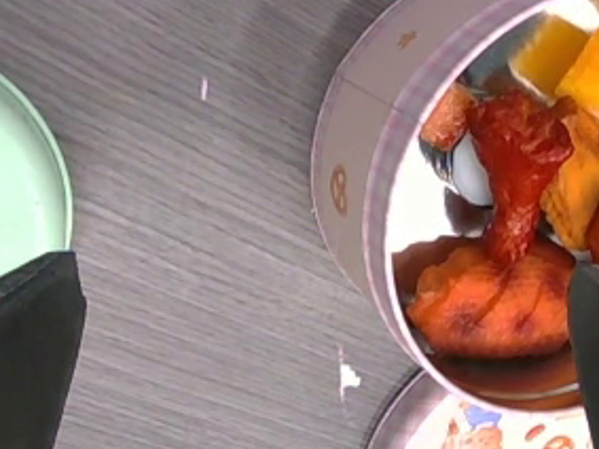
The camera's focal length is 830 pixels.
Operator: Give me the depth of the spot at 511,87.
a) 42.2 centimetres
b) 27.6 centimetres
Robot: b
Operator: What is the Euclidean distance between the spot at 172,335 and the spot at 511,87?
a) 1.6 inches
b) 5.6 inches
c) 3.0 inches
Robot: b
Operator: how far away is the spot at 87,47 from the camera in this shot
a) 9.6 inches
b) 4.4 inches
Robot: a
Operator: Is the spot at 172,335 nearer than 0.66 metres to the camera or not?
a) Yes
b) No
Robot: a
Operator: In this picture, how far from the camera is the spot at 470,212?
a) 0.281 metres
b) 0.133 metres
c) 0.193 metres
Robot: a
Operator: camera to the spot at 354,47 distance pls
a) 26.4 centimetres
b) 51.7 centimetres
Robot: a
